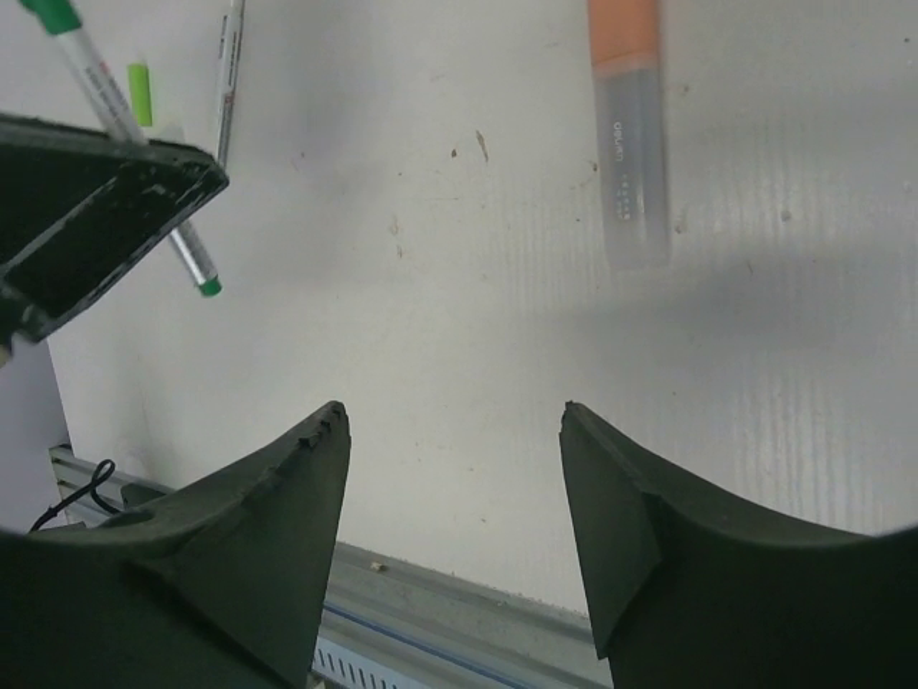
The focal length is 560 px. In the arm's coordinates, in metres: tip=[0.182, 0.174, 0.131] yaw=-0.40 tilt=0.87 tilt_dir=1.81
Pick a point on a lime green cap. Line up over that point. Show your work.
Lime green cap: pixel (55, 27)
Going straight down, the gripper lands at: (612, 342)
Offset right in the image ~ -0.123 m
Offset up in the image ~ 0.106 m
Image right, in the arm's axes = (cos(yaw), sin(yaw)) = (cos(-0.40), sin(-0.40)) = (0.921, -0.389)
Image up, in the arm's axes = (-sin(yaw), cos(yaw)) = (0.389, 0.921)
Move = offset right * image right + offset up * image up = -0.123 * (0.921, -0.389) + 0.106 * (0.389, 0.921) = (-0.072, 0.145) m
Target = tip + move = (0.182, 0.174) + (-0.072, 0.145) = (0.110, 0.319) m
Length of the move = sqrt((-0.072)**2 + 0.145**2) = 0.162 m
Already lined up (within 0.02 m)? 0.162 >= 0.02, so no
